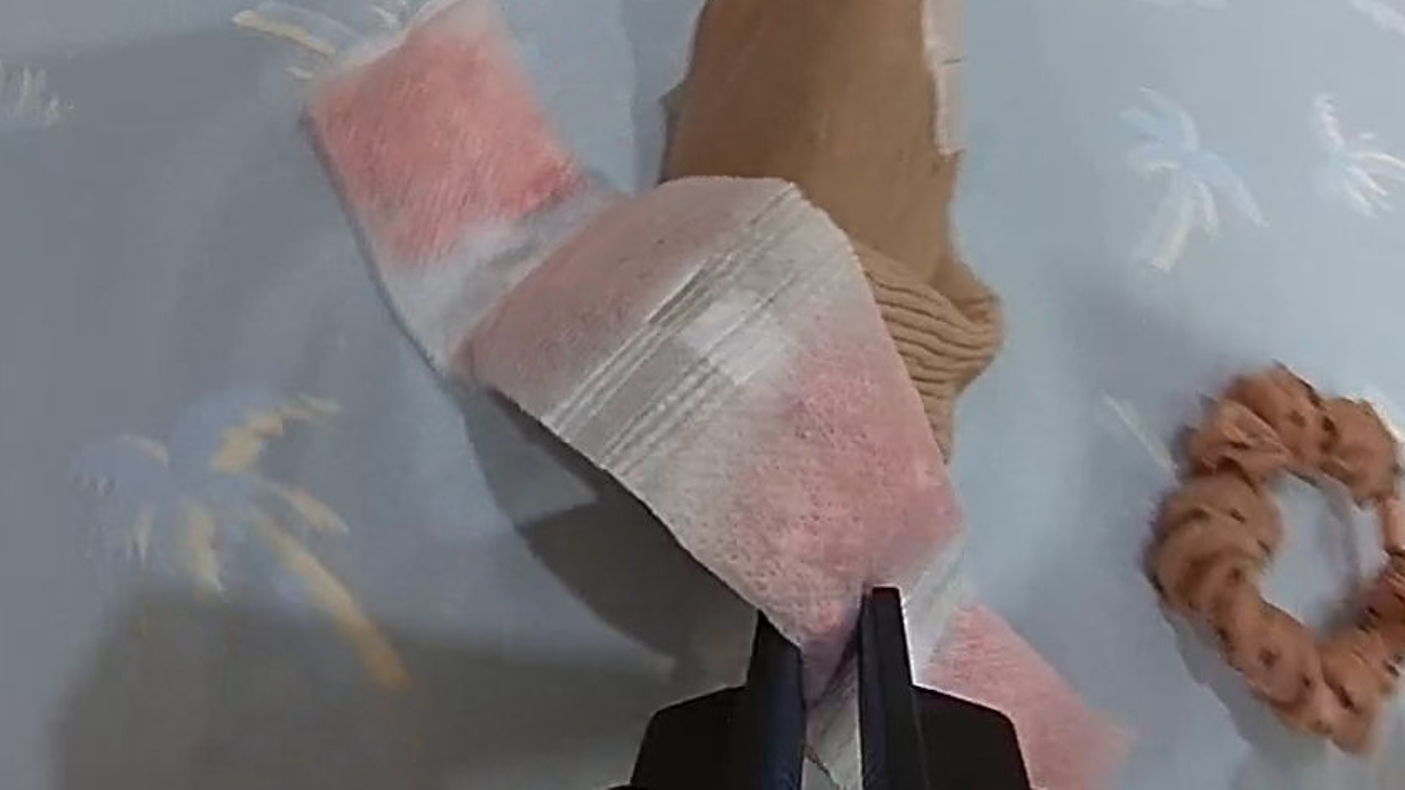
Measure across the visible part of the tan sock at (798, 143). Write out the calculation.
Physical size ≈ 4.6 cm
Edge pixels: (663, 158), (950, 127)
Size in the image = √((950 − 663)² + (158 − 127)²) = 289 px
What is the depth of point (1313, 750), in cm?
17.4
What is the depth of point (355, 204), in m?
0.153
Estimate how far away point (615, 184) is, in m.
0.173
